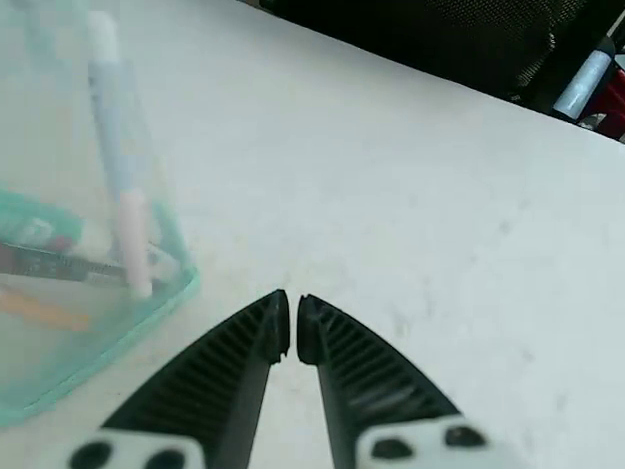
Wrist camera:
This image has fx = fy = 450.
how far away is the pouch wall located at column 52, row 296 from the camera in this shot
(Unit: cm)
Close to 27.6 cm.
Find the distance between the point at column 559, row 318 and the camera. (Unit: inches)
I'd say 12.0 in.
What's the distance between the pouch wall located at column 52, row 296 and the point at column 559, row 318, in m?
Estimated: 0.326 m.
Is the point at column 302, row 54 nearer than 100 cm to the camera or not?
yes
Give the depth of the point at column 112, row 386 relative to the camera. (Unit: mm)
Around 249 mm.
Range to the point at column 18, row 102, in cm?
The depth is 37.1 cm.
